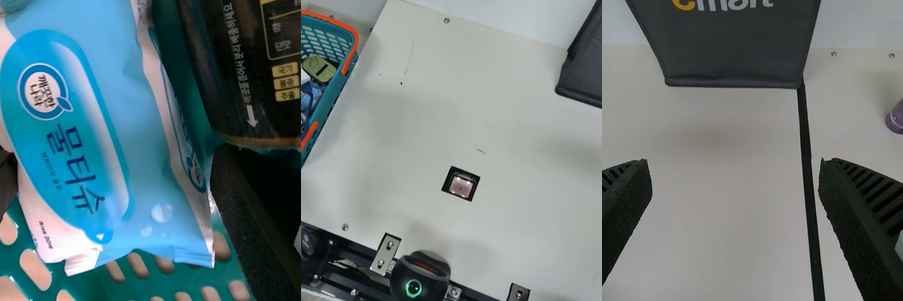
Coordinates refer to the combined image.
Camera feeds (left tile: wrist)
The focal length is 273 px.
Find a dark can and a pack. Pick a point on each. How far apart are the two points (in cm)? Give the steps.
Dark can: at (272, 57), depth ≈ 6.8 cm
Pack: at (98, 106), depth ≈ 9.3 cm
Gap across the image ≈ 4.8 cm
Depth gap = 9.3 − 6.8 = 2.5 cm
Total distance = √(gap across the image² + depth gap²) = √(4.8² + 2.5²) = 5.4 cm
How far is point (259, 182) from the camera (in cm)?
8.9
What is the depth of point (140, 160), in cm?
9.8
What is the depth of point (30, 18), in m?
0.089
